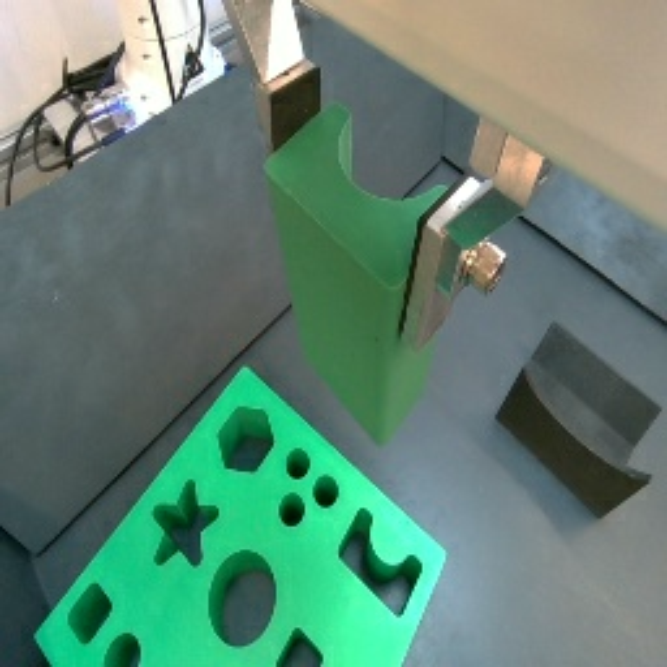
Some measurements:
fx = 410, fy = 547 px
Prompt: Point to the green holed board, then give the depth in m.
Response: (235, 551), 0.33 m

